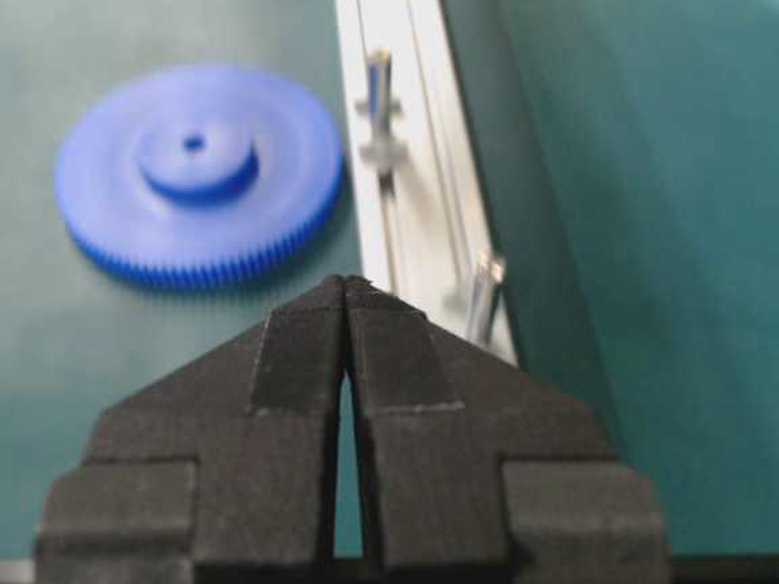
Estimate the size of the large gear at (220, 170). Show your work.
Physical size ~ 14.2 cm
Edge pixels: (59, 209), (338, 143)
Size in the image = sqrt((338 - 59)**2 + (209 - 143)**2) = 287 px
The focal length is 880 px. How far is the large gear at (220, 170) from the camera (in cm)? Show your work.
Depth = focal length * physical size / size in the image = 880 * 14.2 / 287 = 43.5 cm
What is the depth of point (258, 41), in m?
0.512
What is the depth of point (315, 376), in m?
0.108
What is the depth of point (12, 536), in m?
0.348
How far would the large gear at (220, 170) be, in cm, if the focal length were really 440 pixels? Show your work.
Depth = focal length * physical size / size in the image = 440 * 14.2 / 287 = 21.8 cm
